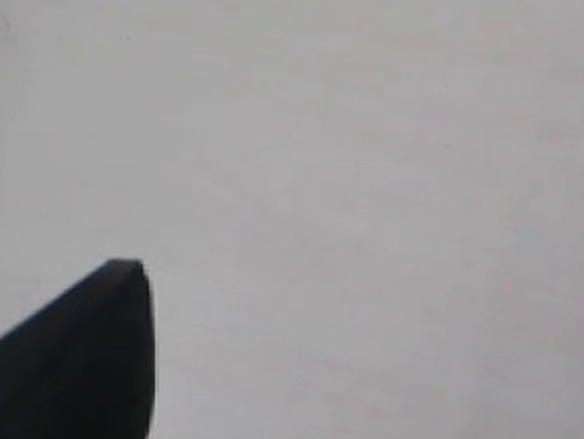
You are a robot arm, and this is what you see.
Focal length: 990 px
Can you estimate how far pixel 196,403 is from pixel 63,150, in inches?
Roughly 4.4 in in a straight line.

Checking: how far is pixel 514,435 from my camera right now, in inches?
That's 13.8 in.

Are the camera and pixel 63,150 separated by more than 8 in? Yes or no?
Yes

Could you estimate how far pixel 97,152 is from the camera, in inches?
Around 15.4 in.

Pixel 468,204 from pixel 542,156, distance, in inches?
Around 1.5 in.

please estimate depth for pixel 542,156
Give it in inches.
The depth is 15.3 in.

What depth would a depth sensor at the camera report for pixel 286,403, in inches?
Its depth is about 14.0 in.

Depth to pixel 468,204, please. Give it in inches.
Approximately 15.0 in.

